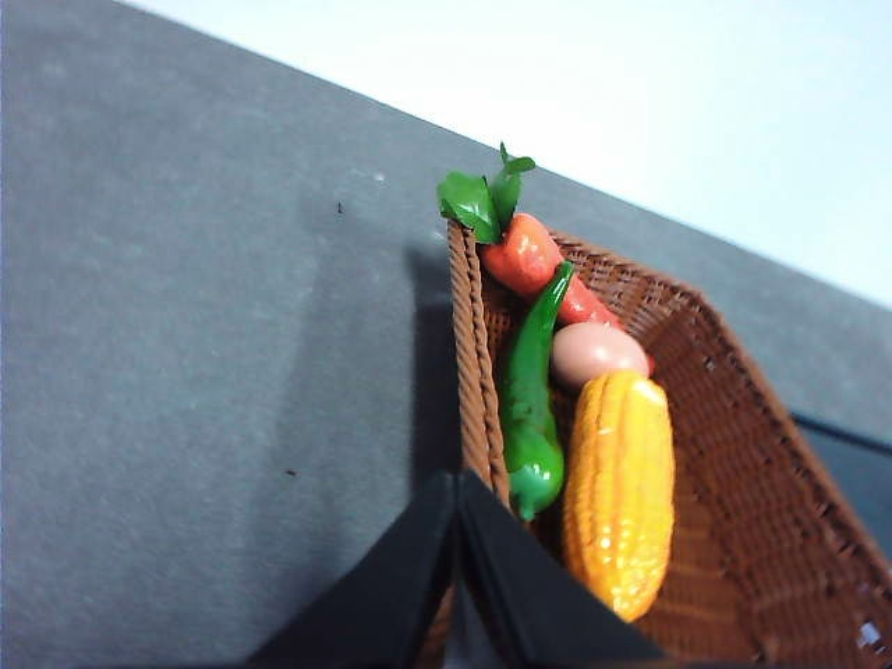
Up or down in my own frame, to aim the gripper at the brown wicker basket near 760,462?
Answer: down
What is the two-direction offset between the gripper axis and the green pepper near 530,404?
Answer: 3.4 cm to the right, 6.4 cm down
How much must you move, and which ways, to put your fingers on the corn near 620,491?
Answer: 6.4 cm to the right, 7.5 cm down, 10.9 cm forward
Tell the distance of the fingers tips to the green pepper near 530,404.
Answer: 17.9 cm
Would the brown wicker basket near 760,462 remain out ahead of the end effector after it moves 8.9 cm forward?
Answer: yes
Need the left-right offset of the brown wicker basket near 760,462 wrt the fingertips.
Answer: 16.0 cm to the right
